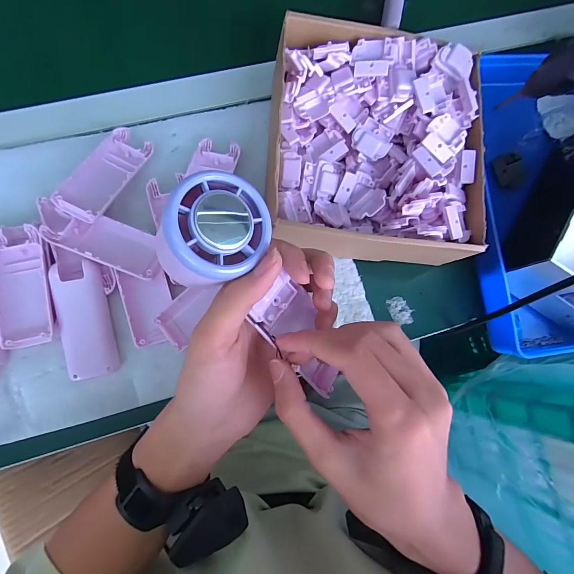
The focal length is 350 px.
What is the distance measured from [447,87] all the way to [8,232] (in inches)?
17.37

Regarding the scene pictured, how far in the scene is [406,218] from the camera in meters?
0.313

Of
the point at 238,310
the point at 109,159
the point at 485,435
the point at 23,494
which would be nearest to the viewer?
the point at 238,310

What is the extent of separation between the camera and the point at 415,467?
0.556 ft

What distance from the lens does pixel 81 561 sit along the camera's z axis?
0.240 metres

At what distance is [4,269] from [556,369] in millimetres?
602

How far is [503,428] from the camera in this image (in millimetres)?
428

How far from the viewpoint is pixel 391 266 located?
0.378m

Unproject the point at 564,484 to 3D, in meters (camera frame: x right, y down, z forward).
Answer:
(0.284, 0.204, 0.361)

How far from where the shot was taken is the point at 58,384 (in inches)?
12.04

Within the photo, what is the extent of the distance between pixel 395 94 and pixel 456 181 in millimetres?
99

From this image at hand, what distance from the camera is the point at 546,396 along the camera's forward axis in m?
0.382

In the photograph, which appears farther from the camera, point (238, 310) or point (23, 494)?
point (23, 494)

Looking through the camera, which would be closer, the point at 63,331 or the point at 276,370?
the point at 276,370

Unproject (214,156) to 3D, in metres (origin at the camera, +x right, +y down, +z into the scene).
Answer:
(-0.073, -0.130, 0.351)

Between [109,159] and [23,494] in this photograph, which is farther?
[23,494]

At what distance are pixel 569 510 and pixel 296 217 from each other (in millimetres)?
408

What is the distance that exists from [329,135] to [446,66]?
123mm

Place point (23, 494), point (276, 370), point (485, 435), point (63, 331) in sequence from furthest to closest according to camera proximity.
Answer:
1. point (485, 435)
2. point (23, 494)
3. point (63, 331)
4. point (276, 370)

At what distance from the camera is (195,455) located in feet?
0.735

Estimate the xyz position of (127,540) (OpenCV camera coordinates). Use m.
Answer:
(-0.118, 0.187, 0.246)

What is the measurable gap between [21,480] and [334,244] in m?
0.447

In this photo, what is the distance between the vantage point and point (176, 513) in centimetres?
23.8
